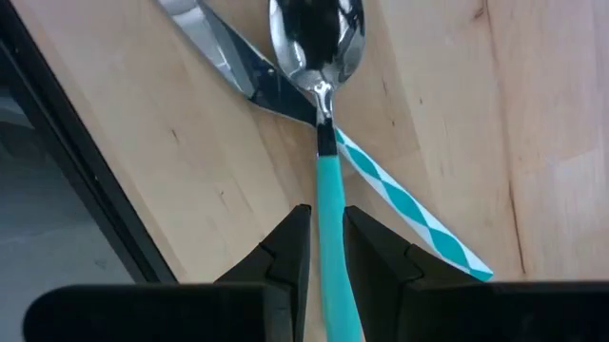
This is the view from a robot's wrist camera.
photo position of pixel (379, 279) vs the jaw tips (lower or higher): Lower.
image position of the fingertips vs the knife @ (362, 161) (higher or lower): Lower.
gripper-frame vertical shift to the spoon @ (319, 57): 5.4 cm up.
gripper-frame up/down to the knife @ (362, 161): 0.9 cm up.
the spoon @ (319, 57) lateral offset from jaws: 0.5 cm to the left.
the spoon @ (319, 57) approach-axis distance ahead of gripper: 3.1 cm.
